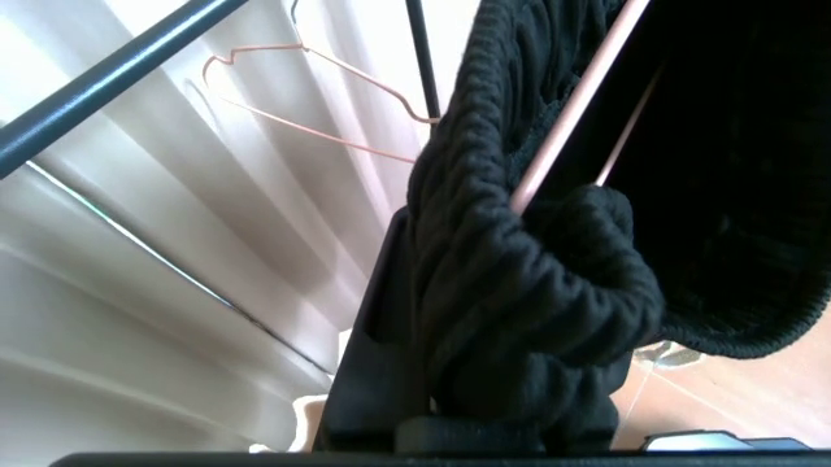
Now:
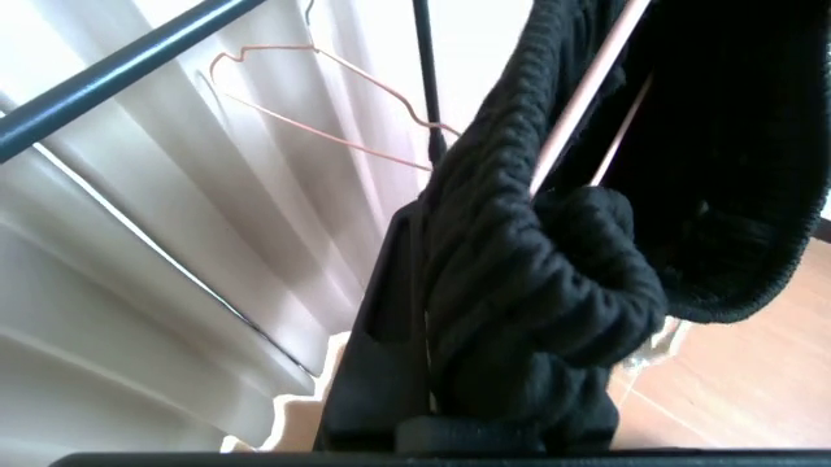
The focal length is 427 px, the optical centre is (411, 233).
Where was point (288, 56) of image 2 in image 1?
[278, 56]
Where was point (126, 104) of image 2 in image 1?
[115, 116]
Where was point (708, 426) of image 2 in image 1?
[732, 406]
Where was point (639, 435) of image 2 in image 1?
[661, 418]
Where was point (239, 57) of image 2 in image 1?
[229, 60]
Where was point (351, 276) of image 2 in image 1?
[359, 274]
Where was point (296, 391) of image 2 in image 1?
[315, 391]
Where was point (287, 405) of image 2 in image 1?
[307, 407]
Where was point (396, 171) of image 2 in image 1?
[402, 169]
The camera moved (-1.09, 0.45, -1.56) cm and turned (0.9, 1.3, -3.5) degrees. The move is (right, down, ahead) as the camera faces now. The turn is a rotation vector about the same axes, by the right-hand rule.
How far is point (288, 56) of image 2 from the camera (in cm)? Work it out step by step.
Same point in image 1: (278, 56)
Lens distortion: small
With the camera's turn undone = (278, 56) rotated by (-0.9, -1.3, 3.5) degrees = (279, 55)
Shift in x = 279 - 288 = -9 px, too small to triangulate
Estimated depth ≈ 76.1 cm
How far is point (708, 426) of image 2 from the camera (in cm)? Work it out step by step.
Same point in image 1: (732, 406)
Lens distortion: small
With the camera's turn undone = (732, 406) rotated by (-0.9, -1.3, 3.5) degrees = (708, 430)
Shift in y = 430 - 426 = 4 px, too small to triangulate
Estimated depth ≈ 116.6 cm
